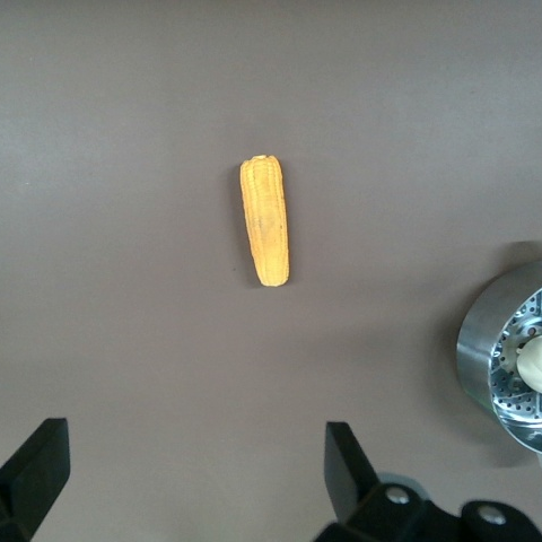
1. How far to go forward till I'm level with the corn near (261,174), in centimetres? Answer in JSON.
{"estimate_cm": 35.3}
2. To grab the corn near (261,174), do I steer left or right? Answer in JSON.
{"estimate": "right"}
